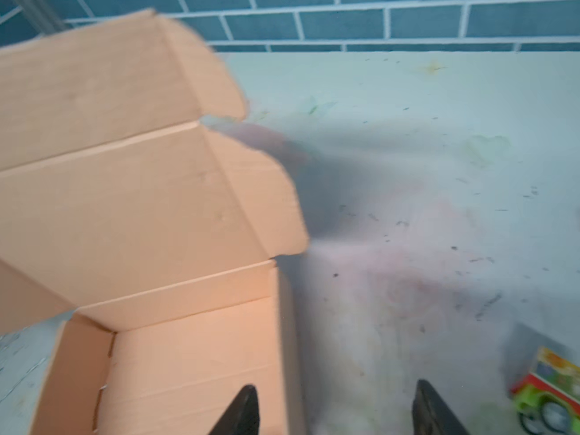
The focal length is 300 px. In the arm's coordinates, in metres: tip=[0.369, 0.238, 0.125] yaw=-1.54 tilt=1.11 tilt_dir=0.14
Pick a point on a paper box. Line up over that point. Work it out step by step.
Paper box: at (77, 199)
Going straight down, the gripper lands at: (366, 428)
Error right in the image ~ -0.116 m
Error up in the image ~ 0.079 m
Image right, in the arm's axes = (cos(yaw), sin(yaw)) = (cos(-1.54), sin(-1.54)) = (0.031, -1.000)
Image up, in the arm's axes = (-sin(yaw), cos(yaw)) = (1.000, 0.031)
Move = error right * image right + error up * image up = -0.116 * (0.031, -1.000) + 0.079 * (1.000, 0.031) = (0.075, 0.118) m
Goal = tip + move = (0.369, 0.238) + (0.075, 0.118) = (0.444, 0.356) m
Distance to move = sqrt(0.075**2 + 0.118**2) = 0.140 m
Already lined up (within 0.02 m)? 0.140 >= 0.02, so no
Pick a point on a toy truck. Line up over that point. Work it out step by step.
Toy truck: at (559, 403)
Going straight down, the gripper lands at: (366, 428)
Error right in the image ~ 0.101 m
Error up in the image ~ 0.006 m
Image right, in the arm's axes = (cos(yaw), sin(yaw)) = (cos(-1.54), sin(-1.54)) = (0.031, -1.000)
Image up, in the arm's axes = (-sin(yaw), cos(yaw)) = (1.000, 0.031)
Move = error right * image right + error up * image up = 0.101 * (0.031, -1.000) + 0.006 * (1.000, 0.031) = (0.009, -0.101) m
Goal = tip + move = (0.369, 0.238) + (0.009, -0.101) = (0.378, 0.137) m
Distance to move = sqrt(0.009**2 + (-0.101)**2) = 0.101 m
Already lined up (within 0.02 m)? 0.101 >= 0.02, so no
